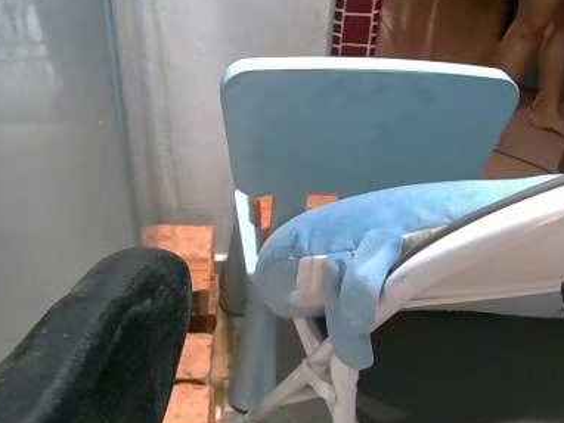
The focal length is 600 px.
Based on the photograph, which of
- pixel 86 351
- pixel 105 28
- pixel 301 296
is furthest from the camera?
pixel 105 28

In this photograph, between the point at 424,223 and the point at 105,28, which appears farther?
the point at 105,28

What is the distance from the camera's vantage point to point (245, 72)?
0.666m

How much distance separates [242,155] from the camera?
0.735m

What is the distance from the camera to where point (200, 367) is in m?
0.859

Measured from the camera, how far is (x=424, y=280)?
0.358 meters

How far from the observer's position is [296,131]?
723 millimetres

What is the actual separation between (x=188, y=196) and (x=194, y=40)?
286 mm

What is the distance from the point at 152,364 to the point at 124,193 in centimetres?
60.1

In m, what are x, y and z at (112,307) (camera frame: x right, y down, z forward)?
(-0.021, 0.012, 0.076)

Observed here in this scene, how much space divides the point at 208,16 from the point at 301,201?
14.21 inches

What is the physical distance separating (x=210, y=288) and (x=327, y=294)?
23.24 inches

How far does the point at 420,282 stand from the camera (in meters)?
0.360

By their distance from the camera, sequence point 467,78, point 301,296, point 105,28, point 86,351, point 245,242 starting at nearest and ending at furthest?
1. point 86,351
2. point 301,296
3. point 105,28
4. point 467,78
5. point 245,242

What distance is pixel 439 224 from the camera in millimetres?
420

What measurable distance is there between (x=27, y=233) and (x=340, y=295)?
40.3cm

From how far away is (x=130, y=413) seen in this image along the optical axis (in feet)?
0.253

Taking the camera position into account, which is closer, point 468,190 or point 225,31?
point 468,190

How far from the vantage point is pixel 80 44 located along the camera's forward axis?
22.70 inches

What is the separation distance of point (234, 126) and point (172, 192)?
43.0 centimetres

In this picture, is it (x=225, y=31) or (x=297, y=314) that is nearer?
(x=297, y=314)

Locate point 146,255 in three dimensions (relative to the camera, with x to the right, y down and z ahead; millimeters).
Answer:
(-20, 7, 92)

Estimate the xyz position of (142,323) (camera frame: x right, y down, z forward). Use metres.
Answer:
(-0.018, 0.015, 0.081)
